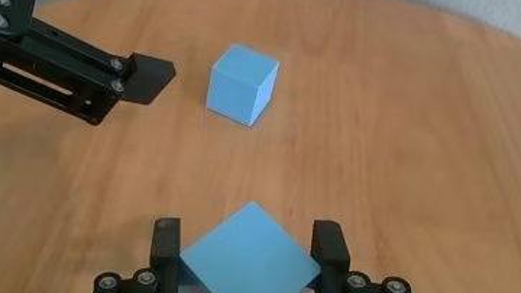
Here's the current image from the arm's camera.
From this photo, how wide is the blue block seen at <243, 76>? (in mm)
The blue block seen at <243, 76> has a width of 38 millimetres.

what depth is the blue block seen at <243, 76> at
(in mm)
From the viewpoint of this photo, the blue block seen at <243, 76> is 321 millimetres away.

